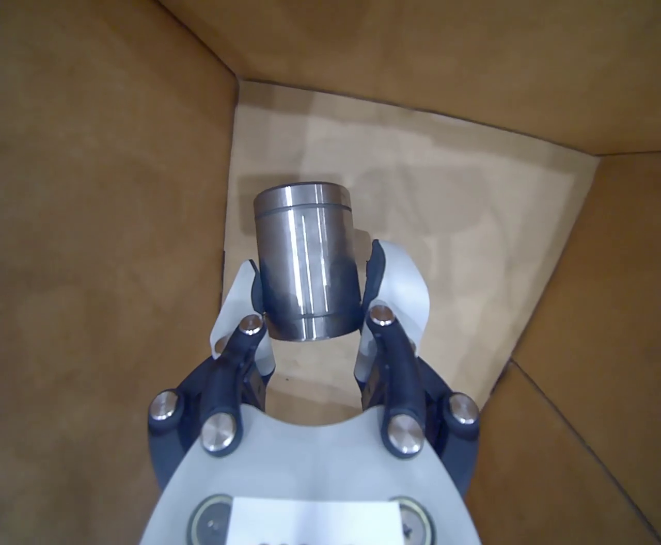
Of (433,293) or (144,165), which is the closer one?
(144,165)

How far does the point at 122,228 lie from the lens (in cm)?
8.9

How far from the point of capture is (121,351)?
10.0cm

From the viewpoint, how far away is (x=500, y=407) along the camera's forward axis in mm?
166

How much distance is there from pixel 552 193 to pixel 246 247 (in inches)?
7.63

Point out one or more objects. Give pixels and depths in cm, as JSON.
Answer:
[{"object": "box", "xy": [104, 207], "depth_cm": 8.1}, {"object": "metal cylinder", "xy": [304, 242], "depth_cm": 10.2}]

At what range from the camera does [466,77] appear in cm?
9.2

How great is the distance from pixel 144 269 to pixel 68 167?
0.157 feet

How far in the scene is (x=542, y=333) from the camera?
146 millimetres

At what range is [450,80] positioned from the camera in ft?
0.316

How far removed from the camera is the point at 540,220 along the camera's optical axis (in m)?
0.139

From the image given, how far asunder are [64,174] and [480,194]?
18.4cm

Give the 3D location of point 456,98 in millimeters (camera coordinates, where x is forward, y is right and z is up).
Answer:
(111, 65, 80)

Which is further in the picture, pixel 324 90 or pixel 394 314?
pixel 324 90

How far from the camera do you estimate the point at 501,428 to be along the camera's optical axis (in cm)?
16.1

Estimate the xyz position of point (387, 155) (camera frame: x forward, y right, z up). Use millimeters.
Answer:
(142, 39, 65)

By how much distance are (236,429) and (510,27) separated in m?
0.129

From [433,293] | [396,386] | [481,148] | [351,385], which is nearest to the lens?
[396,386]
